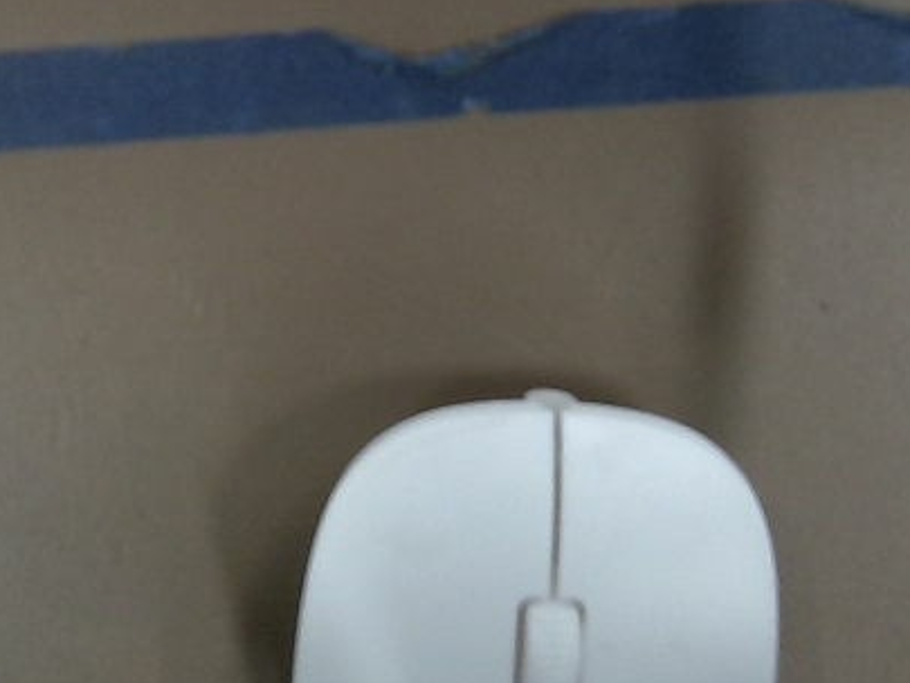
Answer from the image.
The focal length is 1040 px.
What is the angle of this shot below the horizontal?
Roughly 72°.
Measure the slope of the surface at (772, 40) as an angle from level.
Roughly 1°.
